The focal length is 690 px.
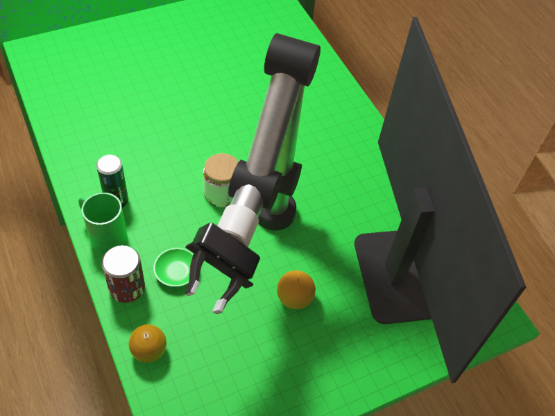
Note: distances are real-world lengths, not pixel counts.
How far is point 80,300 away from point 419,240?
1419 millimetres

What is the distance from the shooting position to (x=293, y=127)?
1.29 metres

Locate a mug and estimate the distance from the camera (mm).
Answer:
(101, 213), 1469 mm

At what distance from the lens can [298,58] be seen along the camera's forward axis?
115.0cm

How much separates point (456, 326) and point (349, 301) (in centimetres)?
29.6

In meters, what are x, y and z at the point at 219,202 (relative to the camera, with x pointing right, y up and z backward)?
(-0.129, 0.013, -1.530)

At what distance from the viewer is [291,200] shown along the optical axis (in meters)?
1.53

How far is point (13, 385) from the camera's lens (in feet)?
7.08

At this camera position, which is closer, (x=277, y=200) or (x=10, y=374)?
(x=277, y=200)

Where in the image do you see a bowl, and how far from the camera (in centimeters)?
(173, 266), 145.1 centimeters

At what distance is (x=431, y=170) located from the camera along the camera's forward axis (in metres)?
1.24

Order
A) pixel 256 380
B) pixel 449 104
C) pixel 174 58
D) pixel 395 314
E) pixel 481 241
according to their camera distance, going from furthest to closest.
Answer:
pixel 174 58 → pixel 395 314 → pixel 256 380 → pixel 449 104 → pixel 481 241

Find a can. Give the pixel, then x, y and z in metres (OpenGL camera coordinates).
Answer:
(123, 274), at (-0.293, -0.127, -1.312)

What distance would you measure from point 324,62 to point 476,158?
4.003 ft

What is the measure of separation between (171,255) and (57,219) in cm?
122.0

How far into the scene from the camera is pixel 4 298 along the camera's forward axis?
2.33m

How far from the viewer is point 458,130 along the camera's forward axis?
110.9 cm

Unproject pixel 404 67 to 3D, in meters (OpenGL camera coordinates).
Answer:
(0.247, 0.273, -1.334)

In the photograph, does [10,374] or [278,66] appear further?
[10,374]

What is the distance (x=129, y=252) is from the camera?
52.77 inches
